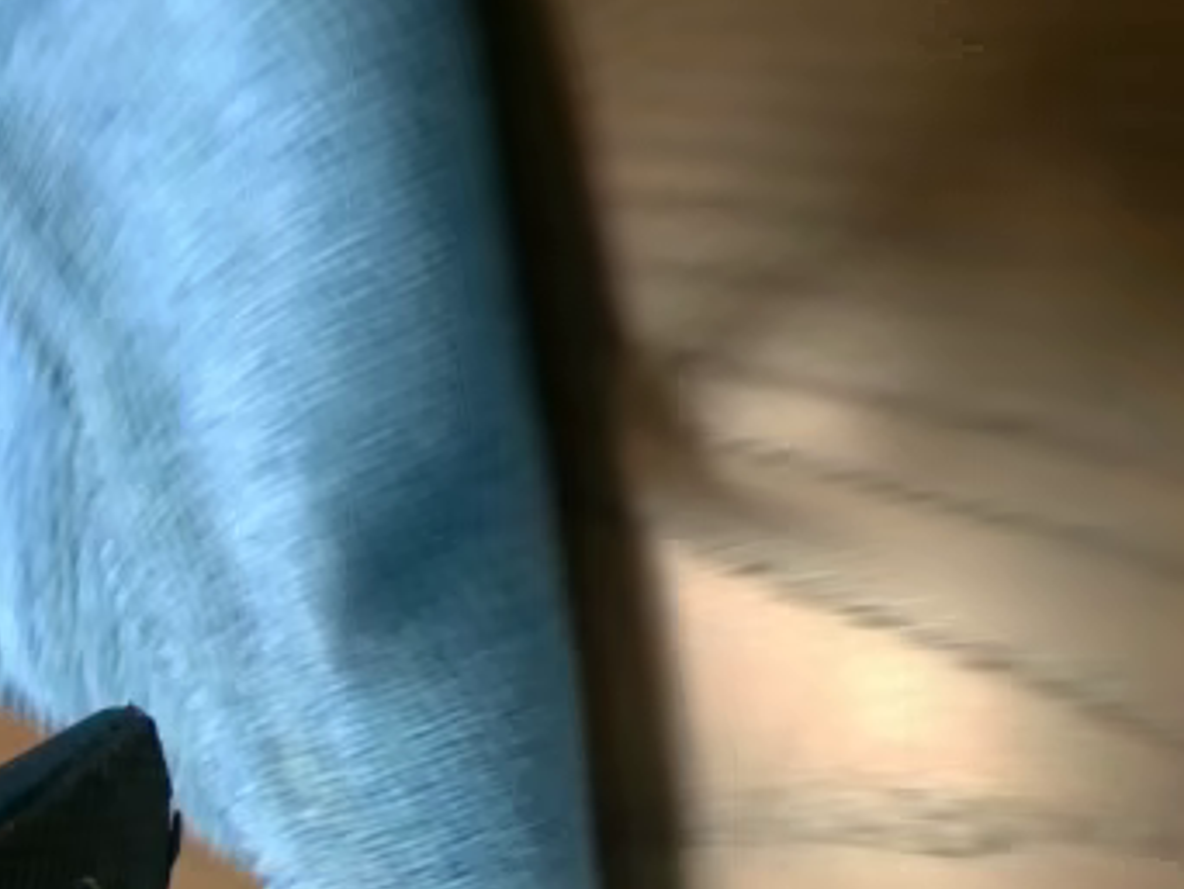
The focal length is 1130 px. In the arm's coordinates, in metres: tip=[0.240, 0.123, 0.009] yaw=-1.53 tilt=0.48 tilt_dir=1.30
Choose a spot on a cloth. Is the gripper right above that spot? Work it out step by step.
Cloth: at (50, 409)
Where the gripper would land: (770, 662)
Error right in the picture ≈ -0.108 m
Error up in the picture ≈ 0.012 m
Picture right, in the arm's axes = (cos(yaw), sin(yaw)) = (cos(-1.53), sin(-1.53)) = (0.041, -0.999)
Picture up, in the arm's axes = (-sin(yaw), cos(yaw)) = (0.999, 0.041)
Move = error right × picture right + error up × picture up = -0.108 × (0.041, -0.999) + 0.012 × (0.999, 0.041) = (0.008, 0.108) m
Goal = tip + move = (0.240, 0.123) + (0.008, 0.108) = (0.248, 0.231) m
Distance to move = √(0.008² + 0.108²) = 0.108 m
Lined up (within 0.02 m)? 0.108 ≥ 0.02, so no
